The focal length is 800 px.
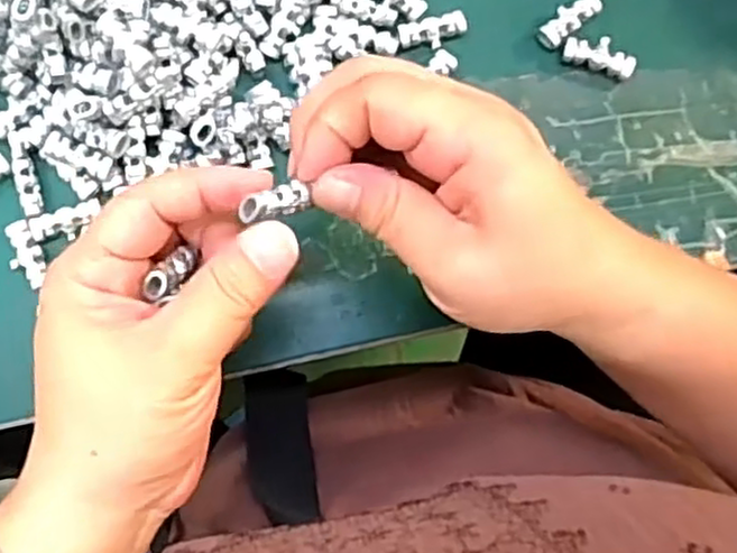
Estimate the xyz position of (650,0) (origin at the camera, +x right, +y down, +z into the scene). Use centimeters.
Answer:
(12.4, -12.4, 36.3)

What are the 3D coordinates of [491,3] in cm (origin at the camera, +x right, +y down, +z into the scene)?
(5.4, -12.3, 35.7)

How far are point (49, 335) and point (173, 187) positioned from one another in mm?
60

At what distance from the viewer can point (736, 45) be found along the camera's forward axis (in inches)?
14.43

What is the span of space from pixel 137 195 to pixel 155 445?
0.246 ft

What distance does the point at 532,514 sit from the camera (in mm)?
249

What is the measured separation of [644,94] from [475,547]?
216 millimetres

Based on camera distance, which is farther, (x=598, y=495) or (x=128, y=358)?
(x=598, y=495)

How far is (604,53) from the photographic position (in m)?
0.352

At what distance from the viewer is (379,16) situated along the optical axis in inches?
13.54

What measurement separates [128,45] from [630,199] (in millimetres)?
219

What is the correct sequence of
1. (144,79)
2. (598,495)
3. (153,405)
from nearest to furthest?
(153,405), (598,495), (144,79)

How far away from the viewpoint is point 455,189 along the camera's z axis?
0.250 meters

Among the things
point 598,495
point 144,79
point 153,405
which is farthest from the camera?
point 144,79

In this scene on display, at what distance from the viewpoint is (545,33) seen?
0.352 metres

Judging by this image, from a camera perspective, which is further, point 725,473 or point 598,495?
point 725,473

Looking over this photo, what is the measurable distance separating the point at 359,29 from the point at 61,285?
176mm

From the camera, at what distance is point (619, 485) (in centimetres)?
26.0

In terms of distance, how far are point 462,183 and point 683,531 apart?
11.2 cm

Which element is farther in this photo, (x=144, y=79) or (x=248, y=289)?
(x=144, y=79)

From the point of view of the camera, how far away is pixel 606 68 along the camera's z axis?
1.160 feet

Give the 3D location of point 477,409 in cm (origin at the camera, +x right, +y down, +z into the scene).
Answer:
(5.0, 6.3, 39.9)

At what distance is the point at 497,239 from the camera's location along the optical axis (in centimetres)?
24.8
